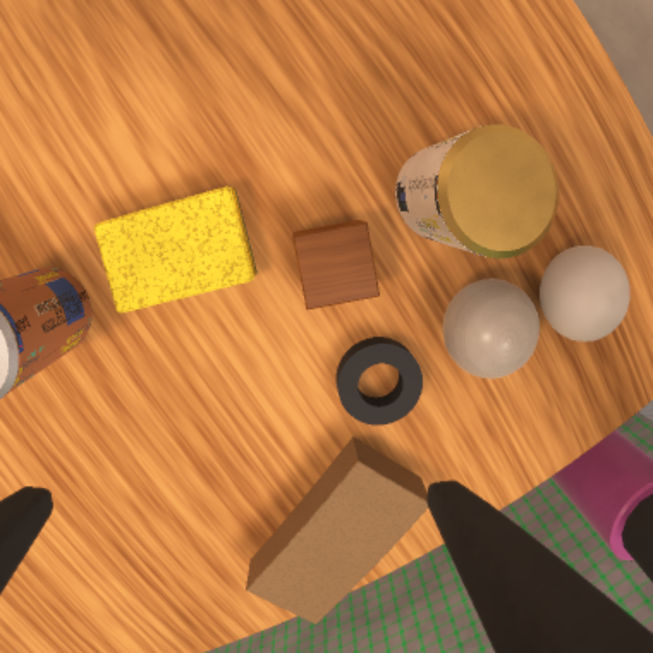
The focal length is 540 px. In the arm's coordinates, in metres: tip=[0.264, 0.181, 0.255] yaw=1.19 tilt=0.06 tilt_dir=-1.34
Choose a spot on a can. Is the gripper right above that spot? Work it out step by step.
Can: pixel (480, 191)
Going straight down, the gripper lands at: (279, 295)
Error right in the image ≈ 0.103 m
Error up in the image ≈ 0.068 m
Image right, in the arm's axes = (cos(yaw), sin(yaw)) = (cos(1.19), sin(1.19)) = (0.372, 0.928)
Image up, in the arm's axes = (-sin(yaw), cos(yaw)) = (-0.928, 0.372)
Move = error right · image right + error up · image up = 0.103 · (0.372, 0.928) + 0.068 · (-0.928, 0.372) = (-0.025, 0.121) m
Goal = tip + move = (0.264, 0.181) + (-0.025, 0.121) = (0.239, 0.302) m
Length of the move = √((-0.025)² + 0.121²) = 0.124 m
Lined up (within 0.02 m)? 0.124 ≥ 0.02, so no
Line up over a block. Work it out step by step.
Block: pixel (335, 263)
Going straight down, the gripper lands at: (279, 295)
Error right in the image ≈ 0.037 m
Error up in the image ≈ 0.027 m
Image right, in the arm's axes = (cos(yaw), sin(yaw)) = (cos(1.19), sin(1.19)) = (0.372, 0.928)
Image up, in the arm's axes = (-sin(yaw), cos(yaw)) = (-0.928, 0.372)
Move = error right · image right + error up · image up = 0.037 · (0.372, 0.928) + 0.027 · (-0.928, 0.372) = (-0.011, 0.044) m
Goal = tip + move = (0.264, 0.181) + (-0.011, 0.044) = (0.253, 0.225) m
Length of the move = √((-0.011)² + 0.044²) = 0.045 m
Lined up before moving (within 0.02 m)? 0.045 ≥ 0.02, so no
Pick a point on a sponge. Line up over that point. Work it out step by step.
Sponge: pixel (176, 250)
Going straight down, the gripper lands at: (279, 295)
Error right in the image ≈ -0.065 m
Error up in the image ≈ 0.036 m
Image right, in the arm's axes = (cos(yaw), sin(yaw)) = (cos(1.19), sin(1.19)) = (0.372, 0.928)
Image up, in the arm's axes = (-sin(yaw), cos(yaw)) = (-0.928, 0.372)
Move = error right · image right + error up · image up = -0.065 · (0.372, 0.928) + 0.036 · (-0.928, 0.372) = (-0.058, -0.047) m
Goal = tip + move = (0.264, 0.181) + (-0.058, -0.047) = (0.206, 0.134) m
Length of the move = √((-0.058)² + (-0.047)²) = 0.075 m
Lined up before moving (within 0.02 m)? 0.075 ≥ 0.02, so no
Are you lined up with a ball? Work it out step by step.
Ball: pixel (490, 329)
Going straight down, the gripper lands at: (279, 295)
Error right in the image ≈ 0.130 m
Error up in the image ≈ -0.014 m
Image right, in the arm's axes = (cos(yaw), sin(yaw)) = (cos(1.19), sin(1.19)) = (0.372, 0.928)
Image up, in the arm's axes = (-sin(yaw), cos(yaw)) = (-0.928, 0.372)
Move = error right · image right + error up · image up = 0.130 · (0.372, 0.928) + (-0.014) · (-0.928, 0.372) = (0.061, 0.115) m
Goal = tip + move = (0.264, 0.181) + (0.061, 0.115) = (0.325, 0.296) m
Length of the move = √(0.061² + 0.115²) = 0.130 m
Lined up (within 0.02 m)? 0.130 ≥ 0.02, so no
